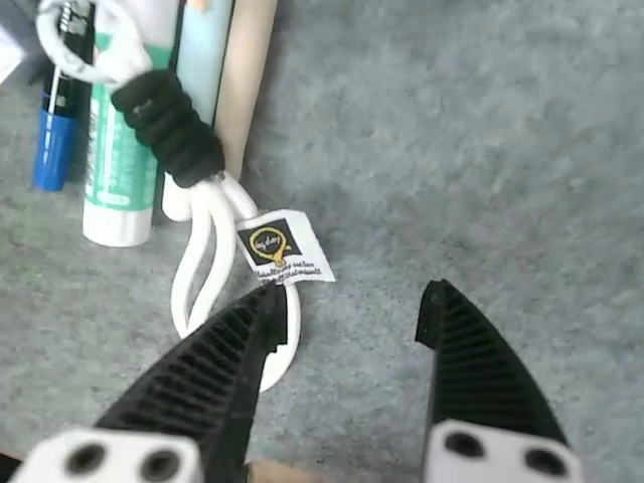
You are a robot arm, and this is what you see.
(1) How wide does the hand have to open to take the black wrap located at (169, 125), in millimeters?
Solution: Roughly 15 mm.
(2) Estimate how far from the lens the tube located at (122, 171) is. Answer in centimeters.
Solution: Roughly 13.3 cm.
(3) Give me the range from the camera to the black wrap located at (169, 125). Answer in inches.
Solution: Roughly 4.6 in.
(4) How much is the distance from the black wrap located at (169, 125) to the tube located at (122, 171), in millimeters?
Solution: Roughly 27 mm.
